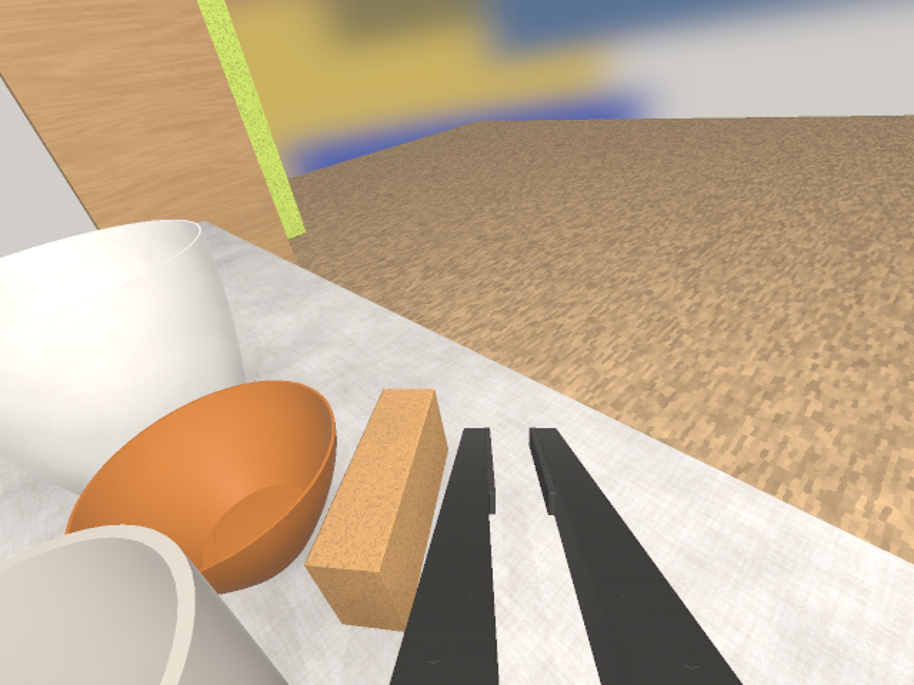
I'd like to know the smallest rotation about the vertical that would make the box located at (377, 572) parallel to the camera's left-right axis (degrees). 81
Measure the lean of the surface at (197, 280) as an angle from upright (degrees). 5
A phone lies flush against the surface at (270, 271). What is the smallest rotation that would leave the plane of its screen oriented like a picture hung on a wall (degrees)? 90
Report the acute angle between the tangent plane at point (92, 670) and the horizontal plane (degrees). 88
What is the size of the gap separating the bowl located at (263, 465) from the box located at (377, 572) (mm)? 6
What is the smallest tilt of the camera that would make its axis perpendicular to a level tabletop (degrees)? 56
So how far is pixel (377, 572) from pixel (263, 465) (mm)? 108
